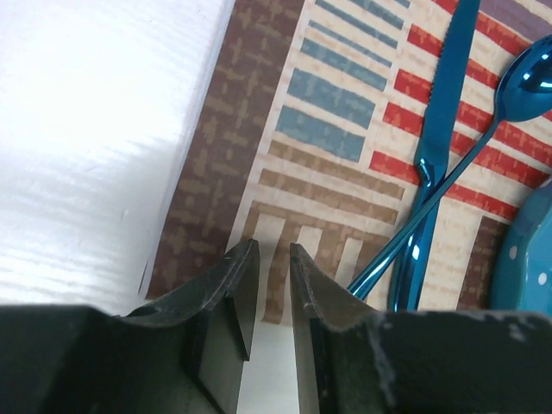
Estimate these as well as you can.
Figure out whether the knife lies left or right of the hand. Right
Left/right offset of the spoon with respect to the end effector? Right by 14.3 cm
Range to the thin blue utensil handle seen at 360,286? 16.9 cm
